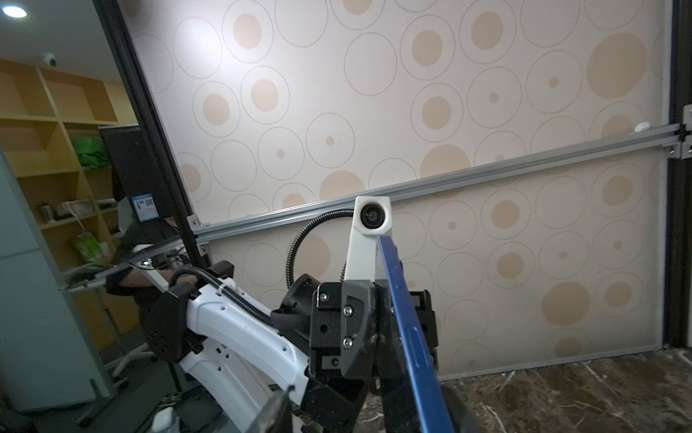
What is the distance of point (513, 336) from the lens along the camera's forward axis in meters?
0.68

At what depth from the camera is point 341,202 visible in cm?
64.8

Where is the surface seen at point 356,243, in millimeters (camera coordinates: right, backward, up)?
(10, -268, -23)

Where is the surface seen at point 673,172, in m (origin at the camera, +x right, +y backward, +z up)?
(0.642, -0.554, 0.081)

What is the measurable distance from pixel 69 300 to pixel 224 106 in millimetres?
2393

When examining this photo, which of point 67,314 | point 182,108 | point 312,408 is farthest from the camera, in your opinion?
point 67,314

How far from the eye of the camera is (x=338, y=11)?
0.60 metres

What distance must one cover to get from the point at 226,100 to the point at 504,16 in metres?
0.56

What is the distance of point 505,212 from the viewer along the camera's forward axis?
630mm

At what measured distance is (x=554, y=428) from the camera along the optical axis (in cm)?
49.3

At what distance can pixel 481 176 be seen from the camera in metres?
0.60

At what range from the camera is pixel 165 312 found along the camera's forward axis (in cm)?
35.6

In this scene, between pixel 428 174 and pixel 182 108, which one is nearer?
pixel 428 174

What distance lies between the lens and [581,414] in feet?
1.65

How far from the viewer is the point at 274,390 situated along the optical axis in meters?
0.43

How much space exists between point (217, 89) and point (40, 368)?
2.87 m

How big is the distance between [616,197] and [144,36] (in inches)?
40.09

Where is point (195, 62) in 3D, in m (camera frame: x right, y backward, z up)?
(-0.306, -0.651, 0.293)

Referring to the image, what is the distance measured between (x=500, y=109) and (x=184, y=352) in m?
0.66

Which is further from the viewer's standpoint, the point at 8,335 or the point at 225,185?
the point at 8,335

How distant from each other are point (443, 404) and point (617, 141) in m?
0.71

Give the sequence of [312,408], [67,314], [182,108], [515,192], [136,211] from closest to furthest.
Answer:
1. [312,408]
2. [515,192]
3. [182,108]
4. [136,211]
5. [67,314]

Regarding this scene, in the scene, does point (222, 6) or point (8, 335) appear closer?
point (222, 6)
